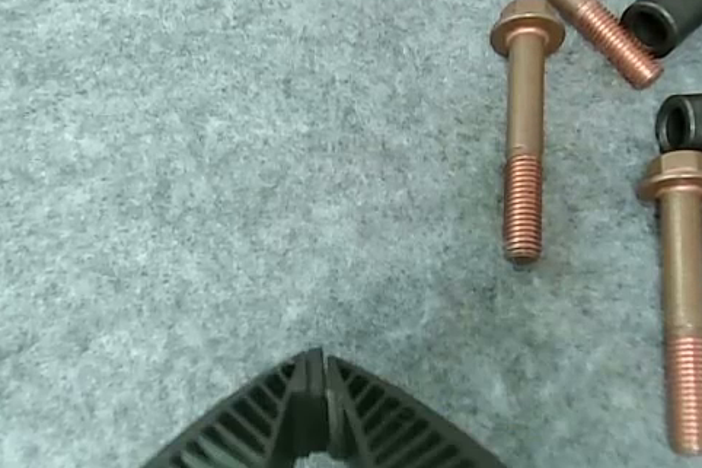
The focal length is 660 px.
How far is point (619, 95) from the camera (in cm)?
19.2
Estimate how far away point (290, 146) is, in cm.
18.2
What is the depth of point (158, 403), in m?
0.156
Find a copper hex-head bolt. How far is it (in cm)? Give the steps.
Position in the image: (682, 181)
Edges: (680, 152), (680, 452)
Size in the image = 452 - 152 = 300 px
Real size ≈ 7.4 cm
Depth = focal length · real size / size in the image = 660 · 7.4 / 300 = 16.3 cm
